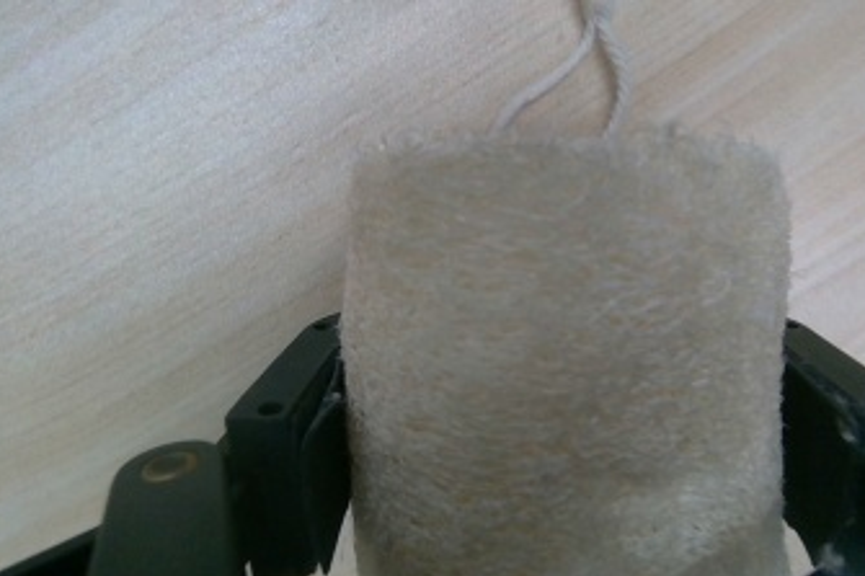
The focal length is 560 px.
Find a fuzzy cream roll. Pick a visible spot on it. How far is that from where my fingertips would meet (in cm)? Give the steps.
Where the fingertips would meet: pixel (543, 347), depth ≈ 11.4 cm
Fuzzy cream roll: pixel (564, 388), depth ≈ 6.3 cm
Forward = object depth - fingertip depth = 6.3 - 11.4 = -5.1 cm
Right of the fingertips ≈ -0.2 cm
Down from the fingertips ≈ 0.1 cm
Straight-line distance = √(forward² + right² + down²) = √((-5.1)² + (-0.2)² + 0.1²) = 5.1 cm
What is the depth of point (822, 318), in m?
0.141
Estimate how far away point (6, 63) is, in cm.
9.1
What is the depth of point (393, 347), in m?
0.067
